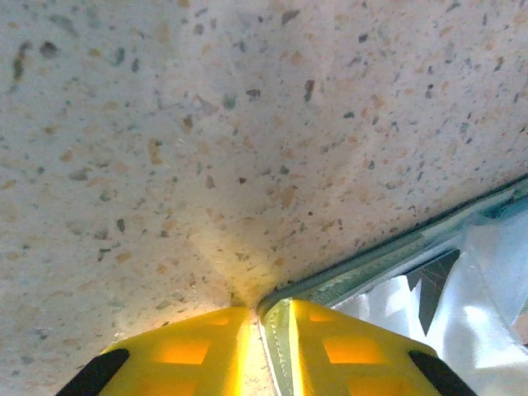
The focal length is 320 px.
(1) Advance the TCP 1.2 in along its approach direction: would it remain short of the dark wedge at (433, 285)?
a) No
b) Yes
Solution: a)
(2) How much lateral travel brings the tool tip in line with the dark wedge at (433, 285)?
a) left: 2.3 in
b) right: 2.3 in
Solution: b)
